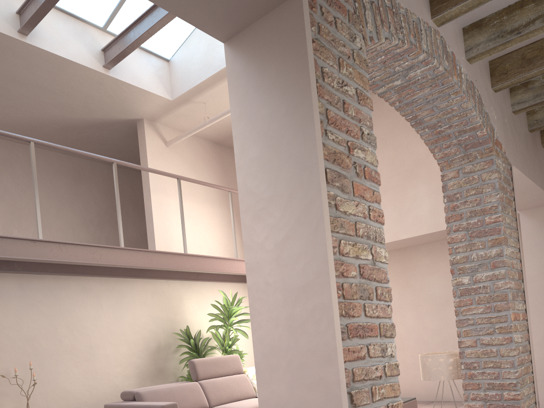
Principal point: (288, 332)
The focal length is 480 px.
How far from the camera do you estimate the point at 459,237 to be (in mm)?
3539

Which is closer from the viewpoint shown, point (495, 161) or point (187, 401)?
point (495, 161)

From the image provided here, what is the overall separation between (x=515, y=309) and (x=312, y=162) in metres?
2.42

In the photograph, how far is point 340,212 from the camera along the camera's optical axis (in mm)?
1727

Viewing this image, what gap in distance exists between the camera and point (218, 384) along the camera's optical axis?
5678mm

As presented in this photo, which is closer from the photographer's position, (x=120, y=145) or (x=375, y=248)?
(x=375, y=248)

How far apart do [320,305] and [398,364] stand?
0.51 meters

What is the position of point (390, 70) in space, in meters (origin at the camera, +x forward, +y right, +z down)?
(2.62, 0.56, -1.42)

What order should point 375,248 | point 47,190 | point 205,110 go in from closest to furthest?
point 375,248
point 205,110
point 47,190

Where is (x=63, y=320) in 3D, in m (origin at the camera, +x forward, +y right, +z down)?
(5.36, -2.50, -0.13)

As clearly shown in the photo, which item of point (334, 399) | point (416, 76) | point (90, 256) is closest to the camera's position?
point (334, 399)

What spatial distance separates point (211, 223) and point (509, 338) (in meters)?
5.12

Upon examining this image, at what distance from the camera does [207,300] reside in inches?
277

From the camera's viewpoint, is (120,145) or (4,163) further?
(120,145)

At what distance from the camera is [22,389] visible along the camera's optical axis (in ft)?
15.8

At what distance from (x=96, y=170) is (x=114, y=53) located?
2.83m

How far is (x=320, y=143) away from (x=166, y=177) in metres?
5.65

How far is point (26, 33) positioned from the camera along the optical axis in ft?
15.6

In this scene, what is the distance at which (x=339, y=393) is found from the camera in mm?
1618

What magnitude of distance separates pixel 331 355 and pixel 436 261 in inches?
219

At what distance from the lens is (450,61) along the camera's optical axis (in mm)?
2790

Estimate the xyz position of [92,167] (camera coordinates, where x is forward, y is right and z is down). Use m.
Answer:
(7.78, -3.17, -2.67)

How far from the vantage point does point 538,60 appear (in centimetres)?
323
